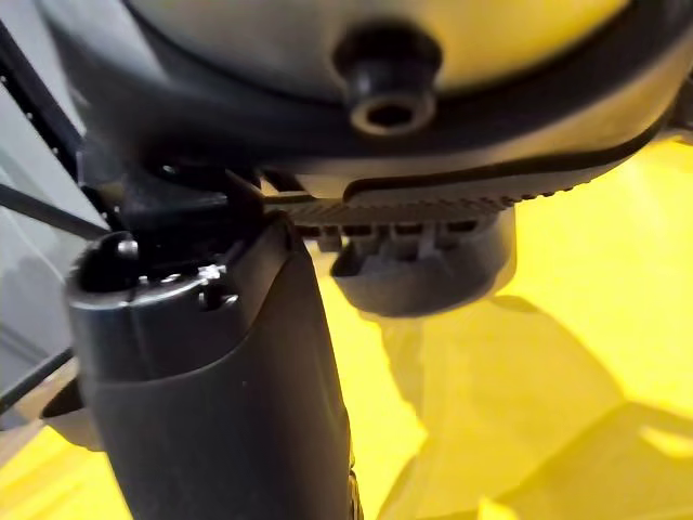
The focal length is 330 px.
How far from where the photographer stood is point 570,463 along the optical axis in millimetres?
105

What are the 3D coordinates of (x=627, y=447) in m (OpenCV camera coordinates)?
(0.087, 0.058, 0.102)

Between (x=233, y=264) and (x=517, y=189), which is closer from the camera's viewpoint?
(x=233, y=264)

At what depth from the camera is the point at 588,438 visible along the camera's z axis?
0.356ft

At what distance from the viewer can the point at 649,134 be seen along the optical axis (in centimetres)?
6.1

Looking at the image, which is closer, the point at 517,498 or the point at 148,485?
the point at 148,485

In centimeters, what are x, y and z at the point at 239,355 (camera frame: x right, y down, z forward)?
(-1.7, 1.3, 4.8)

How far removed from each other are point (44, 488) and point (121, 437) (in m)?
0.267

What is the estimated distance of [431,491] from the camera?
114 mm

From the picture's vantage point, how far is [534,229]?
0.206 m

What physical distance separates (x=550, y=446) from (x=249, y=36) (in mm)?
140

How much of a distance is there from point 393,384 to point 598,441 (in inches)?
3.16

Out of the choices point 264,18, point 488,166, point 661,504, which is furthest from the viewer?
point 661,504

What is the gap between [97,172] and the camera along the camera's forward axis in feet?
0.199

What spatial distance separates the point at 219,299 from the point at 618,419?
0.437 ft

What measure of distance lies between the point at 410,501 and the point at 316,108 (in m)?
0.127

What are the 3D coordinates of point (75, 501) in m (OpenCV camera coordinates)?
(-0.165, 0.140, 0.189)

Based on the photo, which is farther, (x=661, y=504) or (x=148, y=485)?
(x=661, y=504)

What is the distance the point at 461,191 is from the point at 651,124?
3.4cm

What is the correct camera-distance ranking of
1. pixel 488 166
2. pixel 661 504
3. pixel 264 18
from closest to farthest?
pixel 264 18 → pixel 488 166 → pixel 661 504

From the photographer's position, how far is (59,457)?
23.1cm

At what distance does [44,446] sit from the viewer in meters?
0.248

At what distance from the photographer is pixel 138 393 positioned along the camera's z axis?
0.148ft
